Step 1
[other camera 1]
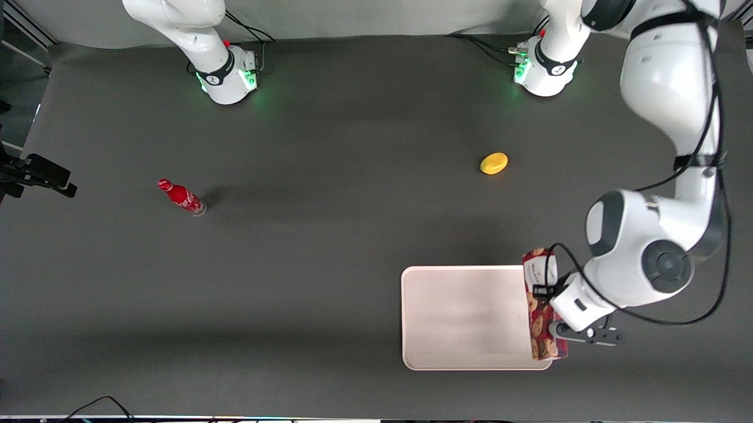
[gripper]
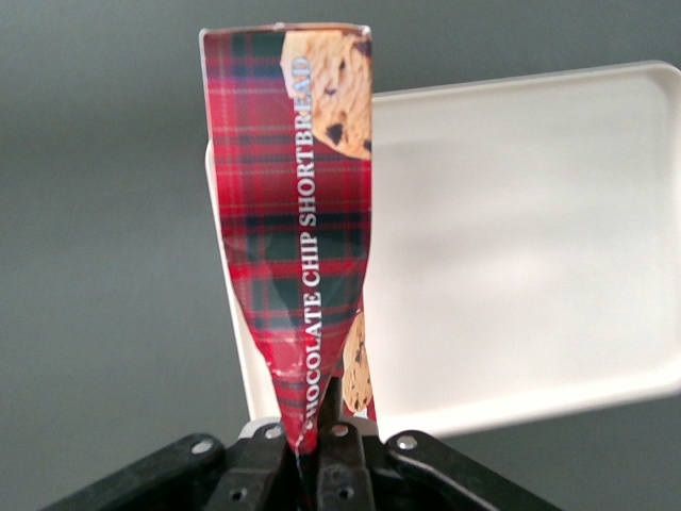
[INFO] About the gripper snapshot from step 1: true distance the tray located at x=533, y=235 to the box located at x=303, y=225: 29.3 centimeters
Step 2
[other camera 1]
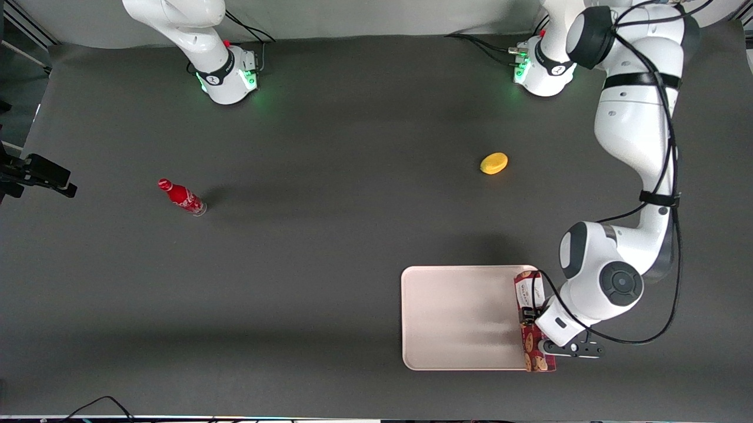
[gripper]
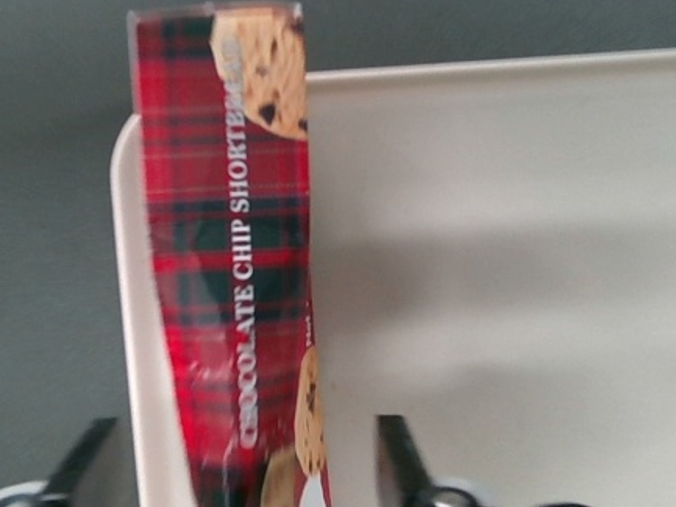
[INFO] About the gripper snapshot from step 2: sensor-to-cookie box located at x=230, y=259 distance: 12.5 centimeters
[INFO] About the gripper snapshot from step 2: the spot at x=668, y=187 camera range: 23.0 centimeters
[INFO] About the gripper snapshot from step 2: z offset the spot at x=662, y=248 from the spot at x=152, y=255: 10.3 centimeters
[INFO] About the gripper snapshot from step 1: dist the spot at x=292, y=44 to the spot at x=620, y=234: 35.5 centimeters
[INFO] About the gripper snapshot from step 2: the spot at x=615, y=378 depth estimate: 23.1 centimeters
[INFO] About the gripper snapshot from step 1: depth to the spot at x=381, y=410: 34.9 centimeters
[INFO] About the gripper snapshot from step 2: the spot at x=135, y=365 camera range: 21.0 centimeters
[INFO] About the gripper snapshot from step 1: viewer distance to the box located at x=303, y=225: 10.2 centimeters
